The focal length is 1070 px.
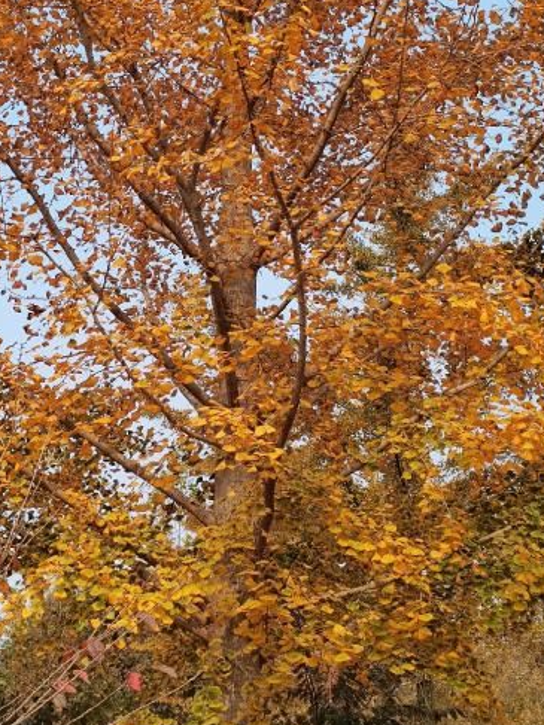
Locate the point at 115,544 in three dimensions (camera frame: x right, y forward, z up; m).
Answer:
(-1.05, 7.10, -1.22)

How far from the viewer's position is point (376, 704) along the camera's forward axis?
1169 cm

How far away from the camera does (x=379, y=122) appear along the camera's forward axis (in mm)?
8199

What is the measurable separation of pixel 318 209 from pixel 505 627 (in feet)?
11.0

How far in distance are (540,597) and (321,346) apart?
279 centimetres

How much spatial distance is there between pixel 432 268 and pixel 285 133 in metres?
1.82

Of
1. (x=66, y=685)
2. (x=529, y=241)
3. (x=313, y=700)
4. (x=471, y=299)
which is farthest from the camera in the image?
(x=313, y=700)

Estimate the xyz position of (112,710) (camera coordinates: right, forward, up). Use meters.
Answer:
(-1.56, 10.36, -3.42)

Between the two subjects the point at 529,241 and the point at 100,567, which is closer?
the point at 100,567

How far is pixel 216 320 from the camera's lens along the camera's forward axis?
8379mm

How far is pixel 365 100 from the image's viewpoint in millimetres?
8101

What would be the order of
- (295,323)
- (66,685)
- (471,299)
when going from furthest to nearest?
(295,323), (471,299), (66,685)

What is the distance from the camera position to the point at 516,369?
7.30m

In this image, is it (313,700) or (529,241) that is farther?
(313,700)

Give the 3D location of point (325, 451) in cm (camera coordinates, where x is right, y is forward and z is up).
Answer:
(44, 897, -75)

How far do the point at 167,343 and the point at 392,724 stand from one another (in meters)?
6.24

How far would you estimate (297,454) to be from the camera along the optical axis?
29.1 ft

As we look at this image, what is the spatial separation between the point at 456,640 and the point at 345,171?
12.1 feet

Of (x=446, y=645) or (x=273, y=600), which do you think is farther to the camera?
(x=446, y=645)

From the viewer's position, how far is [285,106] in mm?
8659

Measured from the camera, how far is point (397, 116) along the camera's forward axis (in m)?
6.80

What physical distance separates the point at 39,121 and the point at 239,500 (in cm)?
347

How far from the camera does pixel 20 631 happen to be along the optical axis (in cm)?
777
